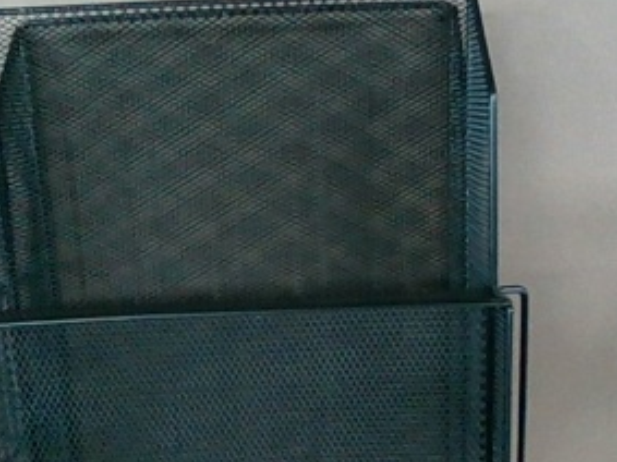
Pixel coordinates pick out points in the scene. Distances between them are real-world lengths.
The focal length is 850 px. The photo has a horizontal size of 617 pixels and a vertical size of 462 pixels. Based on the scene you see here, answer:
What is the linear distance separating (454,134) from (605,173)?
9.2 centimetres

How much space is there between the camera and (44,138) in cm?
48.7

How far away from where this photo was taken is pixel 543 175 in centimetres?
49.4

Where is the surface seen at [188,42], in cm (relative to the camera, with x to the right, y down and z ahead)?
(-6.7, -10.4, 47.9)

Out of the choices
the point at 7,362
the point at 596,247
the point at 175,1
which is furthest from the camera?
the point at 596,247

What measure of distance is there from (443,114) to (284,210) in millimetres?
106

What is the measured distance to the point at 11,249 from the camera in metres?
0.444

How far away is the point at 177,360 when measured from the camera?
506 mm

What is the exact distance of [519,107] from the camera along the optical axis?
48.8 cm

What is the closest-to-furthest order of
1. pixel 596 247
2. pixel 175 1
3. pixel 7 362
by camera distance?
pixel 7 362
pixel 175 1
pixel 596 247

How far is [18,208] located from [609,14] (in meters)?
0.342

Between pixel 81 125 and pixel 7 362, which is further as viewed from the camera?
pixel 81 125

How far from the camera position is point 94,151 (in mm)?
489

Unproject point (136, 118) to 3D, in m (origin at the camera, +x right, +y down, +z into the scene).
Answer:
(-0.098, -0.063, 0.486)

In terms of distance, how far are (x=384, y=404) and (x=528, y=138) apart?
0.585ft

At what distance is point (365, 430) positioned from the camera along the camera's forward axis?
0.512m

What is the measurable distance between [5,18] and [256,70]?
13.4 centimetres

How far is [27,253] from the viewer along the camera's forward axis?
46.9cm

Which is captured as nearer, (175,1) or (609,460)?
(175,1)

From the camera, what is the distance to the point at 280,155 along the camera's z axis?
49.0 centimetres

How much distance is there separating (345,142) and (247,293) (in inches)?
4.16

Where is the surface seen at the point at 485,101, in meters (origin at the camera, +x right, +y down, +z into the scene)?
(0.076, -0.055, 0.371)

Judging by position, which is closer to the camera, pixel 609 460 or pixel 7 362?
pixel 7 362
